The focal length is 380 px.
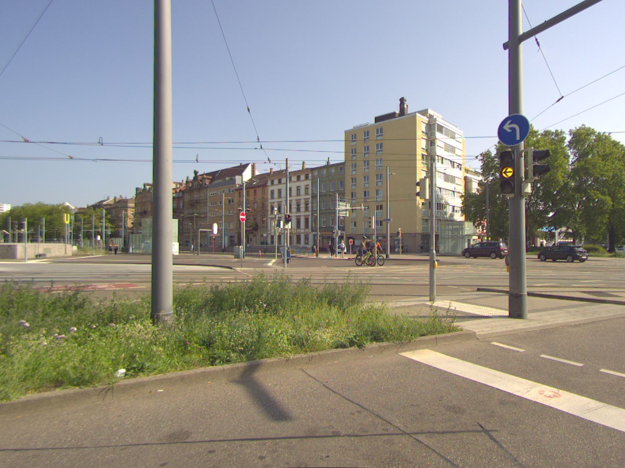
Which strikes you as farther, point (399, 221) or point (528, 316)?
point (399, 221)

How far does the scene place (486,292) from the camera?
10700 millimetres

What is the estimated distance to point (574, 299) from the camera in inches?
357

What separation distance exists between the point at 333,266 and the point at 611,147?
6130cm

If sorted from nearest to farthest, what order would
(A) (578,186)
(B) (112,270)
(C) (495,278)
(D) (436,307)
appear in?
1. (D) (436,307)
2. (C) (495,278)
3. (B) (112,270)
4. (A) (578,186)

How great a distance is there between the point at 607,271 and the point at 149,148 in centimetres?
2110

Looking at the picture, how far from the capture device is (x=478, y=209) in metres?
61.6

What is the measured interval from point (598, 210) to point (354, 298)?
212ft

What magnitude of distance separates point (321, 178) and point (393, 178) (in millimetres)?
17235

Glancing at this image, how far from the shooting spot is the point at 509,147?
289 inches

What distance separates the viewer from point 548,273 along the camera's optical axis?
16.6m

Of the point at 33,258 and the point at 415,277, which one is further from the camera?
the point at 33,258

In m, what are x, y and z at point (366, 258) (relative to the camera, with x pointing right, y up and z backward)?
(3.54, -1.55, -24.92)

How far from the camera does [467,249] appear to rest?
1598 inches

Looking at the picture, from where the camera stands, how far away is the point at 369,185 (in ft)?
232

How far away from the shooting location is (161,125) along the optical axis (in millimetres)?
5679

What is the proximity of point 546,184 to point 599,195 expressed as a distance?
742 centimetres

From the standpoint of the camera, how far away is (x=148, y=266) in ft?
18.3

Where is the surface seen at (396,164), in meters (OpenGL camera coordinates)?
(14.71, 11.64, -66.75)

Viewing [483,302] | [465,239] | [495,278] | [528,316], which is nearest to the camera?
[528,316]

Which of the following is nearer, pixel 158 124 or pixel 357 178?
pixel 158 124

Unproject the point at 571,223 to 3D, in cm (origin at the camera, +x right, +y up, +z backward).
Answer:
(3466, 133, -5007)

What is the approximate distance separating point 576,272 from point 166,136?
751 inches
